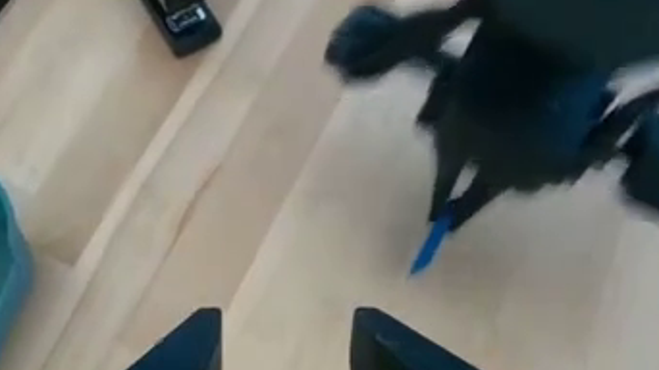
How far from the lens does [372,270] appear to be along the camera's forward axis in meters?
0.378

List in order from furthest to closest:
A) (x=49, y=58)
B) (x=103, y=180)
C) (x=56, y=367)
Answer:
(x=49, y=58)
(x=103, y=180)
(x=56, y=367)

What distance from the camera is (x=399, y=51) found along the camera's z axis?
1.018 feet

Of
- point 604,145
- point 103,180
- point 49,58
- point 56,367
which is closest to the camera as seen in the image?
point 604,145

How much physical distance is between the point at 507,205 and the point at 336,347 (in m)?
0.140

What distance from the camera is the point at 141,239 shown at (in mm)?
367

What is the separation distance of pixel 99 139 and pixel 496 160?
0.805 ft

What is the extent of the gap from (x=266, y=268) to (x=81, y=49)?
199 millimetres

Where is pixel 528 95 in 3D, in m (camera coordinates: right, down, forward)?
(0.075, -0.034, 0.258)

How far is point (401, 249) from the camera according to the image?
1.265ft

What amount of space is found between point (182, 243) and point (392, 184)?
0.136 metres

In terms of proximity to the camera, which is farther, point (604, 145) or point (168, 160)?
point (168, 160)

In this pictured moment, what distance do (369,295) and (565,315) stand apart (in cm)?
11.4

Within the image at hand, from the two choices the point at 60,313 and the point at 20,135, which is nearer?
the point at 60,313

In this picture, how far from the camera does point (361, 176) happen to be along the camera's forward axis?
1.317ft

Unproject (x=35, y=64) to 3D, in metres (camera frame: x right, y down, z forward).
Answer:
(-0.199, -0.082, 0.404)

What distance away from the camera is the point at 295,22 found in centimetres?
44.1

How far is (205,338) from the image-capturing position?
0.089 m

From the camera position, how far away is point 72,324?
1.118ft

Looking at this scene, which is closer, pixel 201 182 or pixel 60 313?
pixel 60 313

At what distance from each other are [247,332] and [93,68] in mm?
206

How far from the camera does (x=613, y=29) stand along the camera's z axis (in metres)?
0.210

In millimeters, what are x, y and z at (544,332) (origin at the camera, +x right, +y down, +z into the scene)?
(122, 86, 377)
